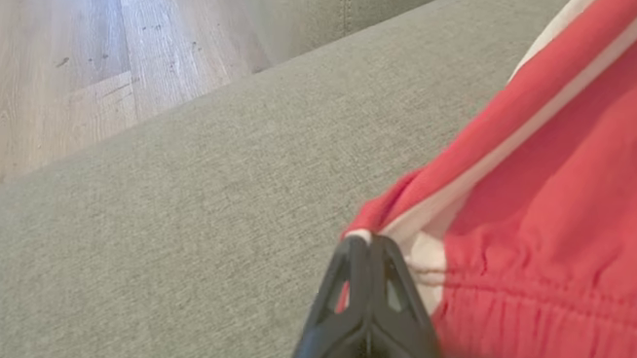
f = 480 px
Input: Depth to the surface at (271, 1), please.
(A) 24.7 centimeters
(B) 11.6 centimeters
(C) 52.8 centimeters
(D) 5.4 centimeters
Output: C
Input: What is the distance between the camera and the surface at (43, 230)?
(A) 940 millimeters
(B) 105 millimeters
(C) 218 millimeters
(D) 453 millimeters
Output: C
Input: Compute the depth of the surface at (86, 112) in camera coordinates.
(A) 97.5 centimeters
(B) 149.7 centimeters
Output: A
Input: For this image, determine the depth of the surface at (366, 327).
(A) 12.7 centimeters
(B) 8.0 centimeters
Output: B
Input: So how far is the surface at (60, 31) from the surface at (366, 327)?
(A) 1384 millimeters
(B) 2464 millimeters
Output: A
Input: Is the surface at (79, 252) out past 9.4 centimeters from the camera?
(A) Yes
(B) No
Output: A
